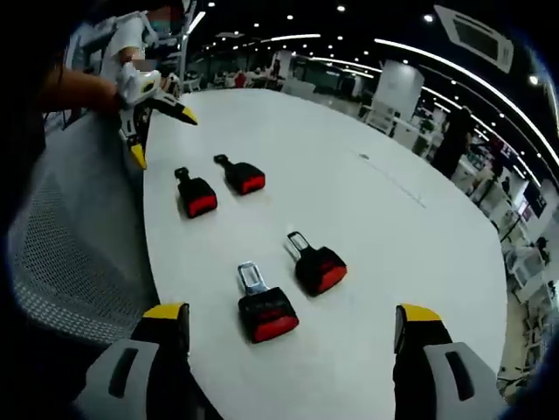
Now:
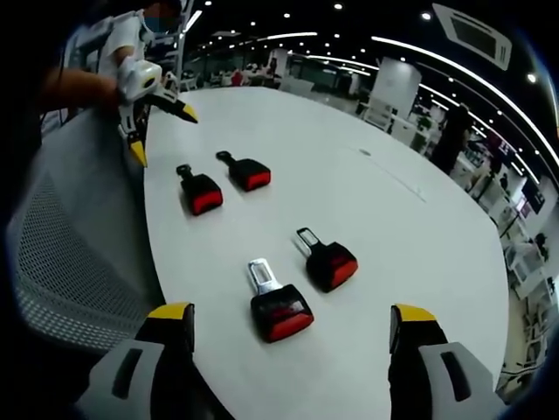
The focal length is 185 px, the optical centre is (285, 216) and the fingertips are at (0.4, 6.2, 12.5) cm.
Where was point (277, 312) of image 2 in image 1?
[263, 314]
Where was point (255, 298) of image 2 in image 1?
[243, 300]
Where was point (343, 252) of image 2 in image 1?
[332, 257]
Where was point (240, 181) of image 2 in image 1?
[236, 185]
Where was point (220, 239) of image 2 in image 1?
[213, 242]
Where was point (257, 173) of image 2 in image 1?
[251, 177]
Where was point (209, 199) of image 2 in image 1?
[204, 202]
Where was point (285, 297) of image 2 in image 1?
[271, 299]
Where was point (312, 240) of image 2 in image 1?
[302, 244]
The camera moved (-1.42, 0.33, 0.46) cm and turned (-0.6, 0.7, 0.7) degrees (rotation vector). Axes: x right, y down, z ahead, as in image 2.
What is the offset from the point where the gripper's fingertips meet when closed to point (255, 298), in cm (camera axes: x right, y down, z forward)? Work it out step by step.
Same point in image 1: (243, 300)
Lens distortion: too large to triangulate
Depth ~ 15.9 cm
Right of the camera ~ -2.8 cm
Down from the camera ~ 7.7 cm
From the fingertips = (right, down, depth) - fingertips = (-2.8, 7.7, 15.9) - (0.4, 6.2, 12.5) = (-3.2, 1.5, 3.4) cm
Would the fingertips close on that exact spot? no
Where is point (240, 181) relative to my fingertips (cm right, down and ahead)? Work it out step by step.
Same point in image 1: (236, 185)
Lens distortion: small
With the camera's turn undone = (236, 185) rotated by (0.6, -0.7, -0.7) degrees = (233, 184)
Disparity in x = 233 - 240 = -7 px, too small to triangulate
Depth ~ 30.2 cm
Right of the camera ~ -7.5 cm
Down from the camera ~ -5.8 cm
From the fingertips = (right, down, depth) - fingertips = (-7.5, -5.8, 30.2) - (0.4, 6.2, 12.5) = (-7.9, -12.0, 17.7) cm
Would the fingertips close on that exact spot? no
